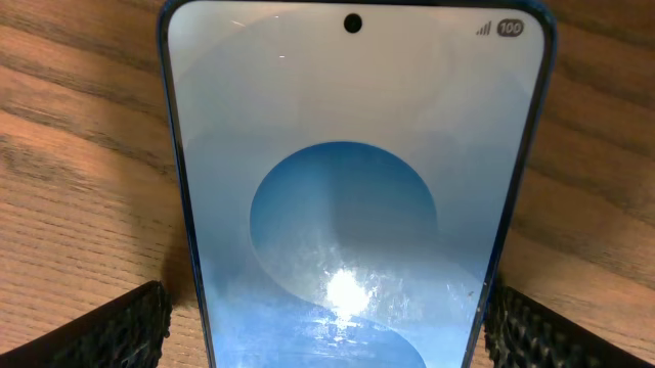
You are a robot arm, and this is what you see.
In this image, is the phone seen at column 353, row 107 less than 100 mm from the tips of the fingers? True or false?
True

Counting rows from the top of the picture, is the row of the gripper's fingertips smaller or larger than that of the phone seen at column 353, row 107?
Larger

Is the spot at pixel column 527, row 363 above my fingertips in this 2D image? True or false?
False

